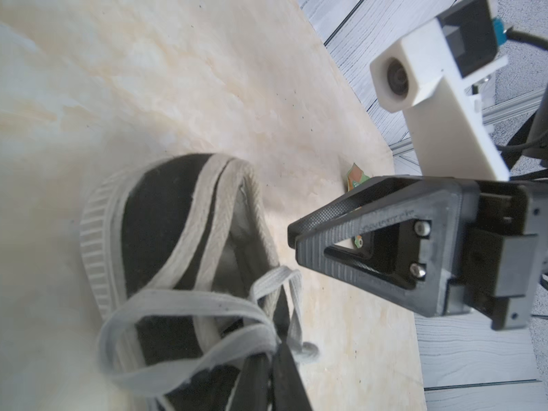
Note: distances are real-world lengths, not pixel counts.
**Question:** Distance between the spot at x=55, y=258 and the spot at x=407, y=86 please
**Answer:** 0.188 meters.

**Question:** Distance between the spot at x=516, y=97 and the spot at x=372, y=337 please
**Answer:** 0.664 meters.

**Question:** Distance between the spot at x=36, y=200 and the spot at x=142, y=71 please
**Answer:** 0.099 meters.

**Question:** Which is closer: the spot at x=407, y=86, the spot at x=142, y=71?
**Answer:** The spot at x=407, y=86.

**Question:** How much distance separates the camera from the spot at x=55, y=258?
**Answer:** 0.100 meters.

